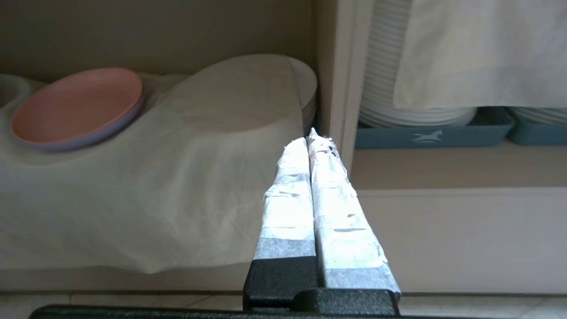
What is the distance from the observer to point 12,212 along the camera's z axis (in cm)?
40.8

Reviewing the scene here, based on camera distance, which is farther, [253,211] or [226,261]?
[226,261]

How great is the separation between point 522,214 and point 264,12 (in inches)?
22.03

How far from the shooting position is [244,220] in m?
0.43

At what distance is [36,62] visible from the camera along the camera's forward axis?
0.63 m

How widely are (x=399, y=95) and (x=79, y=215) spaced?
49.1cm

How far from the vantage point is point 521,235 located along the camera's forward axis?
1.505ft

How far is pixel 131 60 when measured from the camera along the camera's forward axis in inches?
24.40

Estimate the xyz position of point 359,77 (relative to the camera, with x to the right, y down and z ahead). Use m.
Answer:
(0.074, -0.082, 0.283)

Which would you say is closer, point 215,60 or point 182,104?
point 182,104

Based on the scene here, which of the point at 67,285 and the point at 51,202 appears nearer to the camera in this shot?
the point at 51,202

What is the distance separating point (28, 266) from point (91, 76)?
0.37 m

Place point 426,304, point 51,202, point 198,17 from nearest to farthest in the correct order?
point 51,202 → point 198,17 → point 426,304

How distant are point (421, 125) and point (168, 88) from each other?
1.380ft

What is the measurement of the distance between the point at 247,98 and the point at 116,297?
23.62 inches

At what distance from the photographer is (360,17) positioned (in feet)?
0.81

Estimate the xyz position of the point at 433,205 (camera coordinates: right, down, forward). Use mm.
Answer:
(217, 66, 414)

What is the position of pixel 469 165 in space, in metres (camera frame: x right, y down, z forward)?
(0.275, 0.007, 0.422)

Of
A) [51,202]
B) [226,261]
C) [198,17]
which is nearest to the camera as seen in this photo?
[51,202]

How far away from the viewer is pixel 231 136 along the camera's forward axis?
388 millimetres

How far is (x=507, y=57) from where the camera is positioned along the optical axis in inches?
14.05

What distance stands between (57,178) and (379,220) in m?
0.46

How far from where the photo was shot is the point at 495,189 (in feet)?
1.29
